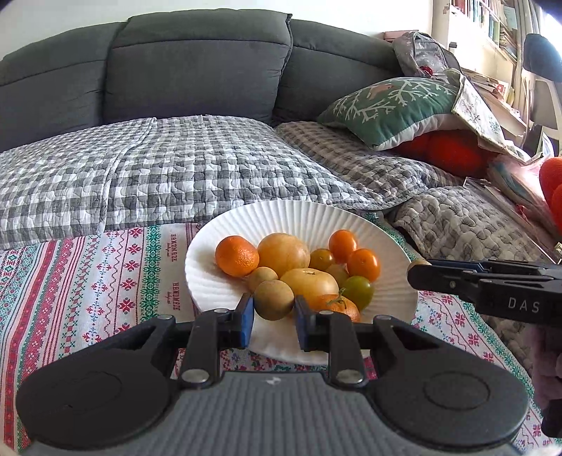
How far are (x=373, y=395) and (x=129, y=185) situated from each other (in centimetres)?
34.8

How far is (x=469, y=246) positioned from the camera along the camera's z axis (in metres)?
0.272

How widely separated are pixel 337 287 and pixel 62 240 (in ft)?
1.094

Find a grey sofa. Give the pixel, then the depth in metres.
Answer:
[197,66], 0.627 metres

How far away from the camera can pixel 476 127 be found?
38.8 cm

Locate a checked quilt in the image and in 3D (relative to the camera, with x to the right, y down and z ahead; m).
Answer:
(158,168), at (-0.159, -0.099, 0.328)

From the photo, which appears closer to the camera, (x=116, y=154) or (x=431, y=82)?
(x=116, y=154)

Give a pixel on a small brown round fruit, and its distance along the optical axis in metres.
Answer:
(274, 299), 0.151 metres

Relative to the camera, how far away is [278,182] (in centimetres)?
35.0

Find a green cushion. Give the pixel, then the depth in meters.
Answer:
[393, 105], 0.432 meters

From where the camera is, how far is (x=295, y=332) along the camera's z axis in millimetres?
185

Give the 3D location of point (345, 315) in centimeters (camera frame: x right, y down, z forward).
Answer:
(3.0, 3.2, 10.4)

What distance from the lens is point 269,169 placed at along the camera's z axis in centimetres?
36.4

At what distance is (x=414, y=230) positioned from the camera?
12.80 inches

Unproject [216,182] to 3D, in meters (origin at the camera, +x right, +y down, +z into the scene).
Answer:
(-0.075, -0.075, 0.332)

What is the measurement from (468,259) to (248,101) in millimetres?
709

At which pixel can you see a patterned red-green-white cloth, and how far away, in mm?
[87,274], 226 mm

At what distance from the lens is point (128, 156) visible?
0.355 meters

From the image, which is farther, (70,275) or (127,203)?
(127,203)

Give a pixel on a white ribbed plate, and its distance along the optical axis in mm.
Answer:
(301, 220), 307 mm

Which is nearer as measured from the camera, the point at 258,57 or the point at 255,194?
the point at 255,194

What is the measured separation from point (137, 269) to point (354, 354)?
245 mm

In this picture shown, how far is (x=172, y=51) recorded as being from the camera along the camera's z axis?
598 millimetres
